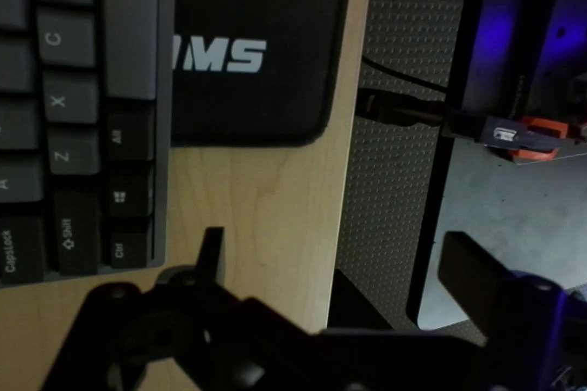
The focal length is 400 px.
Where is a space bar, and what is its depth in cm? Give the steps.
Location: (130, 17)
Edges: (104, 49), (156, 49)
Size in the image = 156 - 104 = 52 px
Physical size ≈ 1.7 cm
Depth = focal length × physical size / size in the image = 400 × 1.7 / 52 = 13.1 cm
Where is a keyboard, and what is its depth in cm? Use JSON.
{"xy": [43, 74], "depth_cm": 12.9}
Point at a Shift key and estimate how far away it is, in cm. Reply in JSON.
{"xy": [77, 218], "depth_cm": 15.0}
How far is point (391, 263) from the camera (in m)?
1.343
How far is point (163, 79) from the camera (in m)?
0.147
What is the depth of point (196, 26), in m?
0.163
